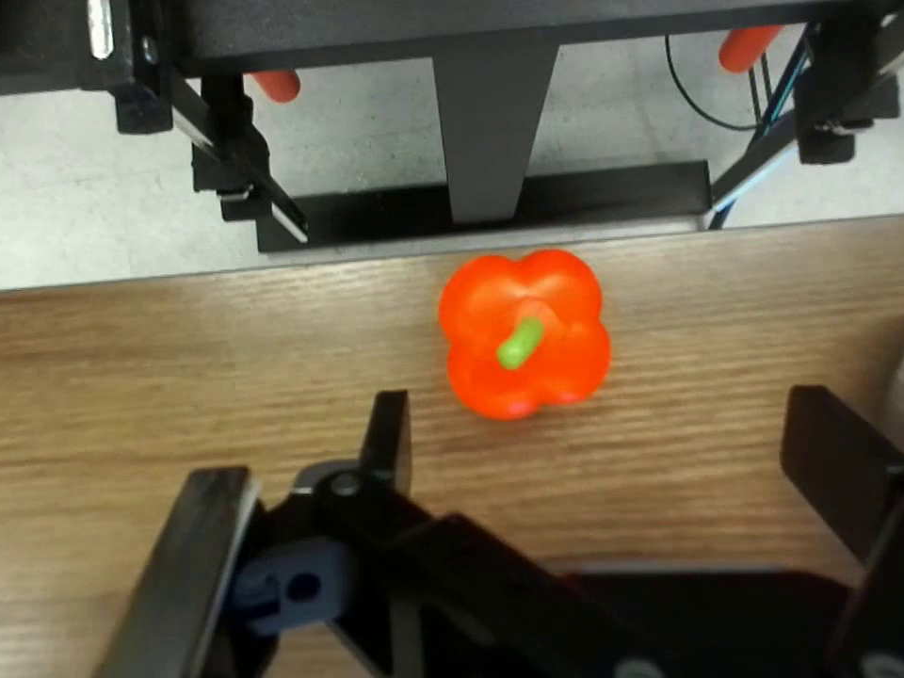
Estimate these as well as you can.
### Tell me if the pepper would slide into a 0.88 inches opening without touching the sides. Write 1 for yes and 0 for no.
0

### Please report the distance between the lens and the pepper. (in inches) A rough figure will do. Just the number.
8

